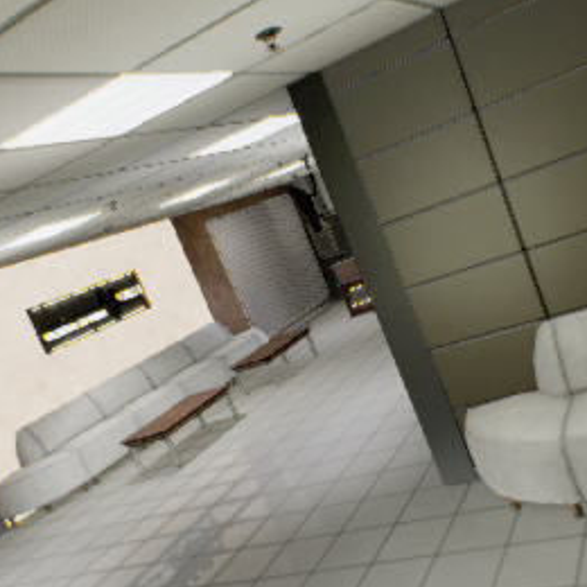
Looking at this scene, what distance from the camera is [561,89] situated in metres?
4.47

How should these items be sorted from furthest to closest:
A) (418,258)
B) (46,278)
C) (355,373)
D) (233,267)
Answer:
(233,267)
(46,278)
(355,373)
(418,258)

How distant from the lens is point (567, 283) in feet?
15.6

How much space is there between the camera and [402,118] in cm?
500

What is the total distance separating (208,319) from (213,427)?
421 centimetres

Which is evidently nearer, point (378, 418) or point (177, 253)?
point (378, 418)

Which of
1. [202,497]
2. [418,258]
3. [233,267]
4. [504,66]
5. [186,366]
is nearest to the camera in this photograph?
[504,66]

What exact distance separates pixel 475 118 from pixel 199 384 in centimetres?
871

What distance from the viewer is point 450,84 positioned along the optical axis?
4.79m

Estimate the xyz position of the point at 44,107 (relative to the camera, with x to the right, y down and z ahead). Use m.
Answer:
(-1.13, -0.86, 3.56)

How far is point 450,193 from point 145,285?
30.8ft

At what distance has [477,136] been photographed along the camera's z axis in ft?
15.7

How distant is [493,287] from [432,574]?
1.99 m

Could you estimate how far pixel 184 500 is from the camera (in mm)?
8073

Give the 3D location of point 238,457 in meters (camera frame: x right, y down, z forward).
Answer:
(-0.62, 2.00, 8.81)

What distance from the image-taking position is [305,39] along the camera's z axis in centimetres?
415

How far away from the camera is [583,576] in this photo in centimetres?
376

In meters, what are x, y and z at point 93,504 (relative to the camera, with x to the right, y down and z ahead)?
(-2.48, 2.70, 9.44)

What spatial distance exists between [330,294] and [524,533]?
1478cm

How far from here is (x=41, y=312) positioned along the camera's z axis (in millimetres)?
11498

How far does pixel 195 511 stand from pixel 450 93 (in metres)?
4.97

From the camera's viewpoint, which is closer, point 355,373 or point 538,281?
point 538,281

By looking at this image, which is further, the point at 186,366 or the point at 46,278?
the point at 186,366
